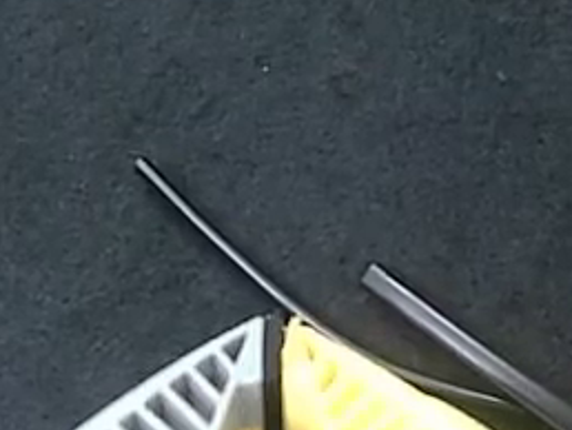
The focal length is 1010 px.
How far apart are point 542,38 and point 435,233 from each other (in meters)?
0.04

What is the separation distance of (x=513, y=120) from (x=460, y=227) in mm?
24

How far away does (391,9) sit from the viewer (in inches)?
7.90

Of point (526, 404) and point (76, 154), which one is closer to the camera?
point (526, 404)

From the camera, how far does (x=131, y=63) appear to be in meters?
0.20

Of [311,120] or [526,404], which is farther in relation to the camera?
[311,120]

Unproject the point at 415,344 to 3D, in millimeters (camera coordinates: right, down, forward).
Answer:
(23, 23, 176)

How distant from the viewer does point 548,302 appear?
0.18 metres

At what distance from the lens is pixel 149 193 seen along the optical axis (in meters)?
0.19

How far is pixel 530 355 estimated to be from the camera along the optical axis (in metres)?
0.17

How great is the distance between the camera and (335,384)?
119mm

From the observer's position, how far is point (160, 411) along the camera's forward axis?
115mm

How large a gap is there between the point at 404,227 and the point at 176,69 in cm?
5.7

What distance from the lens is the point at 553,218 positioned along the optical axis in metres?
0.18

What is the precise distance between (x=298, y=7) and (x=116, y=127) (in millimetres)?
44

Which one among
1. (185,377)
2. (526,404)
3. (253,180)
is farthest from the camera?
(253,180)

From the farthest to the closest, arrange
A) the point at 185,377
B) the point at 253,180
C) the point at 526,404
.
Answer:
the point at 253,180, the point at 526,404, the point at 185,377

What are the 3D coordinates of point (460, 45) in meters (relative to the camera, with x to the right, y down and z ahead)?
(0.034, -0.033, 0.196)

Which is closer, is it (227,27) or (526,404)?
(526,404)

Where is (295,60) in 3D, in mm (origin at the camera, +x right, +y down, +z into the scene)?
(2, -31, 199)

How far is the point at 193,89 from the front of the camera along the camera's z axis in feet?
0.66

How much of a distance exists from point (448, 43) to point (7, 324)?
0.326ft

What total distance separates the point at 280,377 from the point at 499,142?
81mm
